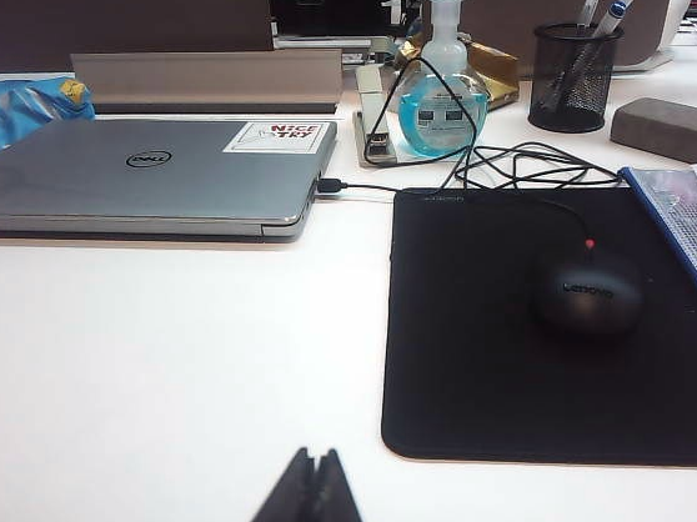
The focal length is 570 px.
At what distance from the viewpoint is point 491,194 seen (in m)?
0.482

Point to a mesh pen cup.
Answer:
[578,76]

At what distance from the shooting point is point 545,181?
0.491 meters

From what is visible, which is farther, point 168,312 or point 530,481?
point 168,312

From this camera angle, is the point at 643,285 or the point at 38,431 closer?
the point at 38,431

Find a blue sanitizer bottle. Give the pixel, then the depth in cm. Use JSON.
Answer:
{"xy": [439, 104], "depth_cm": 53.4}

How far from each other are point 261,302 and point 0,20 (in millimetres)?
716

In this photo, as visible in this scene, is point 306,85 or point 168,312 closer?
point 168,312

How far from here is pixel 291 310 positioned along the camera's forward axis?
0.366m

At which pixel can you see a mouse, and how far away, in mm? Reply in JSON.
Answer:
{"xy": [588, 294], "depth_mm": 314}

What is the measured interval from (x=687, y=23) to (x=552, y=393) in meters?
1.040

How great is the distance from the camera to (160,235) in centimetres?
45.7

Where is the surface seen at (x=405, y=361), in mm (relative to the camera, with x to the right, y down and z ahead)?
(32, 56, 316)

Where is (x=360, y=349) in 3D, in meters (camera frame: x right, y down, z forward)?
(0.007, 0.051, 0.331)

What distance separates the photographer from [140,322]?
0.364 metres

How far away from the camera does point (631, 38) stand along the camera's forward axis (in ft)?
2.435

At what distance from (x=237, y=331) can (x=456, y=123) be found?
12.30 inches

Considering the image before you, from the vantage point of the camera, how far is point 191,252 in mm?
433

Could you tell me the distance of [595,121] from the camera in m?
0.610

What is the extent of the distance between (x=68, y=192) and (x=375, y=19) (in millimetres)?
1602
